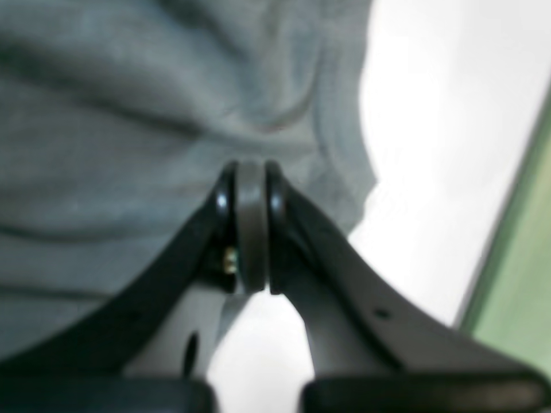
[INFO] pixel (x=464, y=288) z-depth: 0.242 m
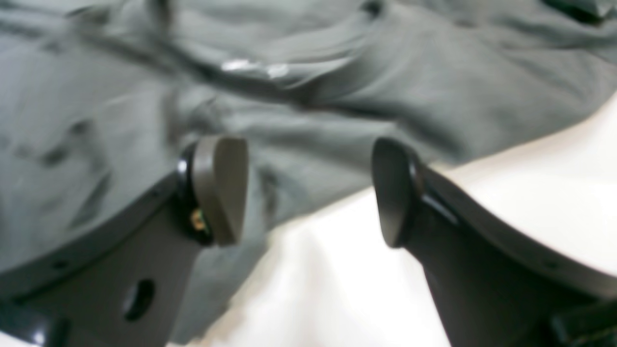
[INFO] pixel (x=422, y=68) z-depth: 0.180 m
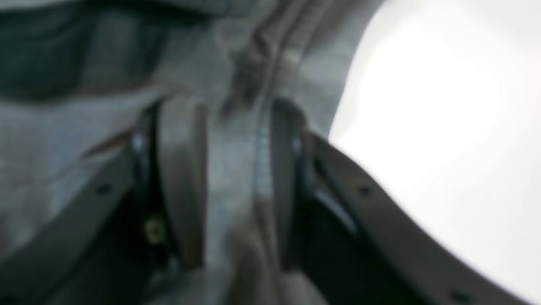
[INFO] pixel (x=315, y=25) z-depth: 0.158 m
